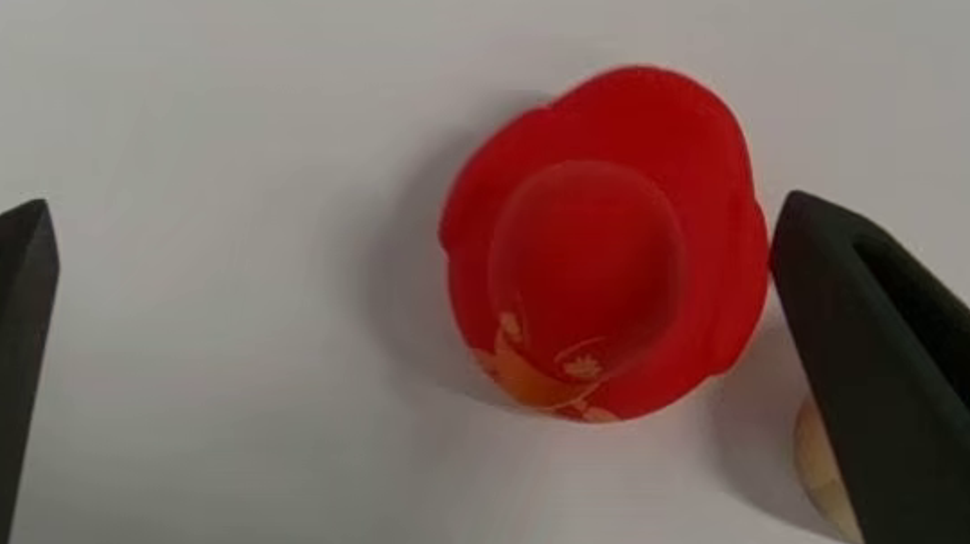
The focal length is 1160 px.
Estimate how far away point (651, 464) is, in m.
0.184
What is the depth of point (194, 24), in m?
0.219
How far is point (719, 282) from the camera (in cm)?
16.3
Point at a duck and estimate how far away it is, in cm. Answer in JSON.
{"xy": [604, 245], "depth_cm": 15.3}
